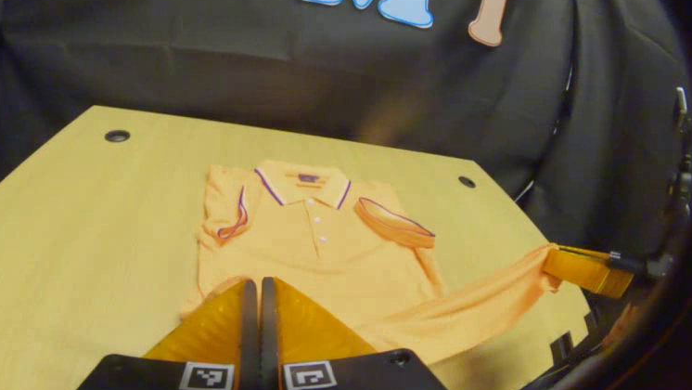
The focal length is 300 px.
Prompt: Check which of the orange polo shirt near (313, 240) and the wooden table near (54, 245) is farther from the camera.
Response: The orange polo shirt is further away.

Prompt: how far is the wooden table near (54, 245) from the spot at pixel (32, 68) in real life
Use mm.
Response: Around 760 millimeters.

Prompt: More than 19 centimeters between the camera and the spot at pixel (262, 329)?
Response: No.

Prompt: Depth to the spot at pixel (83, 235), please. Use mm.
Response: 287 millimeters.

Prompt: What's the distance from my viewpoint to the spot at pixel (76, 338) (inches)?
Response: The depth is 7.1 inches.

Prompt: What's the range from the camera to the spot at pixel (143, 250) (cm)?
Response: I'd say 31.9 centimeters.

